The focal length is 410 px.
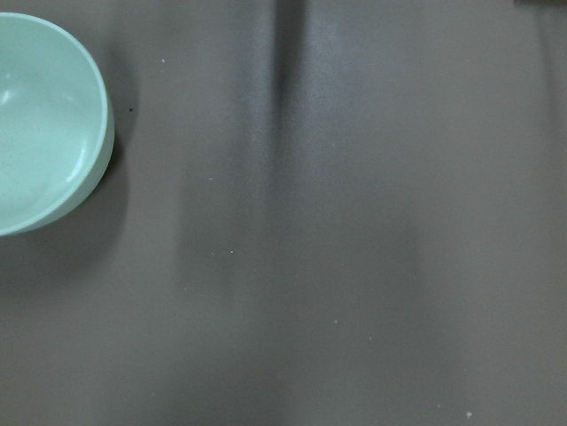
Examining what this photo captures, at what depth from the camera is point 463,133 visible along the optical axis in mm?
293

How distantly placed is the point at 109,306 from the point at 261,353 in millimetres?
104

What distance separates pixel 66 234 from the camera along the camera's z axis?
10.88 inches

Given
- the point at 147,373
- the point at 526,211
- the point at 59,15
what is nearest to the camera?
the point at 147,373

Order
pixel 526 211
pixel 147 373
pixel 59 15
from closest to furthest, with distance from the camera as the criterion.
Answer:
1. pixel 147 373
2. pixel 526 211
3. pixel 59 15

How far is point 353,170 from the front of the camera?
28.7cm

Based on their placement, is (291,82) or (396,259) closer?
(396,259)

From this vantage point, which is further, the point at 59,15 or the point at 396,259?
the point at 59,15

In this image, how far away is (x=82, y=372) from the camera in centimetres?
26.1

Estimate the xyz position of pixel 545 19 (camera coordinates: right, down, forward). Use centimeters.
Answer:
(19.8, -14.6, 31.0)

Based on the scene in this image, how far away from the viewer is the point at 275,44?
302mm

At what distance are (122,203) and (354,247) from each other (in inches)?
6.35

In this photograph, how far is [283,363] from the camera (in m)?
0.26

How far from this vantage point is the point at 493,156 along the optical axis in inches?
11.42

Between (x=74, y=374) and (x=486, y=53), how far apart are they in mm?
363

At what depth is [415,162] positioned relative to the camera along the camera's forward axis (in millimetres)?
288

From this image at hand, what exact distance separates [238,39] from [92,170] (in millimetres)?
146

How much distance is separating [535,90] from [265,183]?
20.9 cm

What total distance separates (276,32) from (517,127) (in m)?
0.19

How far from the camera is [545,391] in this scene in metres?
0.26

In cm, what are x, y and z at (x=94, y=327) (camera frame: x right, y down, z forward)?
(-12.4, 7.5, 26.6)

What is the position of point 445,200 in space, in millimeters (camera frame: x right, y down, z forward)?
(111, -8, 284)
